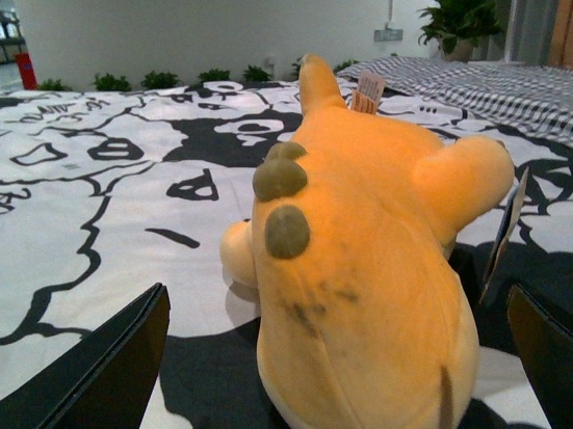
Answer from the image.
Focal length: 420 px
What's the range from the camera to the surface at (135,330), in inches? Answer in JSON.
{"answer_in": 3.4}
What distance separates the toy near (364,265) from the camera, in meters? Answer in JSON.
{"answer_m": 0.148}
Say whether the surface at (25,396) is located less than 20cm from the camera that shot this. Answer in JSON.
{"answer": true}
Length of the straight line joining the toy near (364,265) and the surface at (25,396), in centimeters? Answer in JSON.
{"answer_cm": 10.7}
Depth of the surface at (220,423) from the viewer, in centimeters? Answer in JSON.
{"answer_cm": 19.8}
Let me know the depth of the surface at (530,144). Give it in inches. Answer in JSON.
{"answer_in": 22.8}
